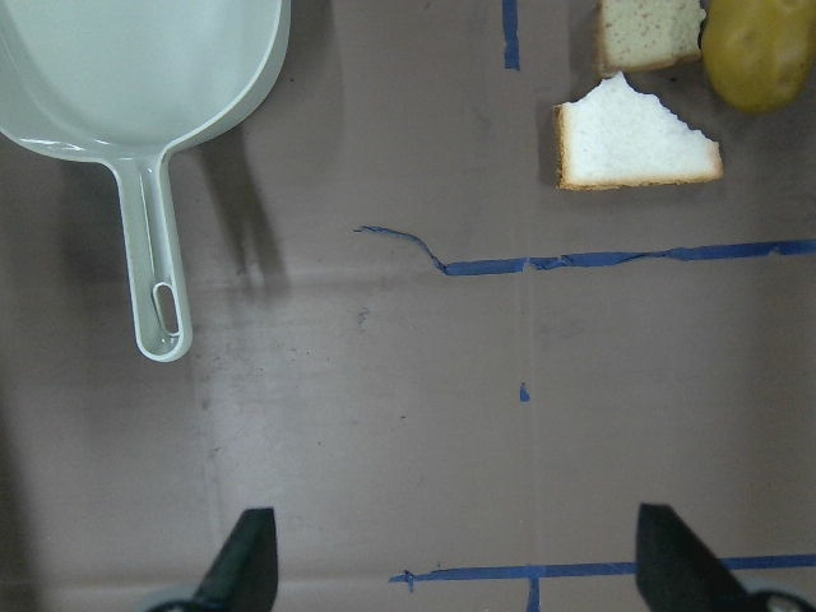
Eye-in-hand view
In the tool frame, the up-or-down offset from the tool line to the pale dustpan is 18.6 cm up.
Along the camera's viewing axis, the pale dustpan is 41.9 cm out.
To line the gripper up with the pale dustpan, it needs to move 22.0 cm to the left.
